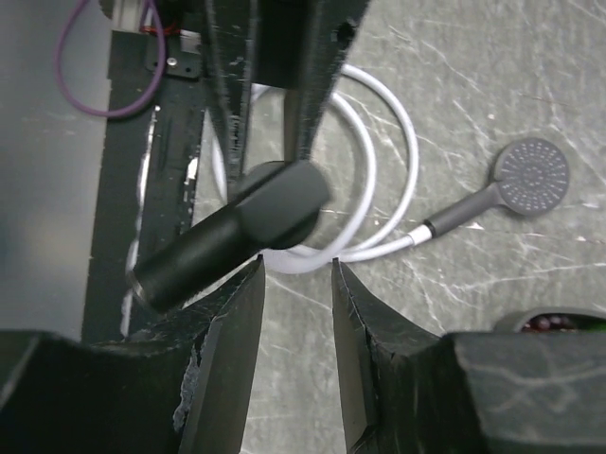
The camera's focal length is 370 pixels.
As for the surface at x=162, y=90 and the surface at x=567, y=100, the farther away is the surface at x=567, y=100.
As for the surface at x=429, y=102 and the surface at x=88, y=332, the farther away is the surface at x=429, y=102.
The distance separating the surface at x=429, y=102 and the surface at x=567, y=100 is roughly 25 cm.
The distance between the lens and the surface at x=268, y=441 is 50 cm.
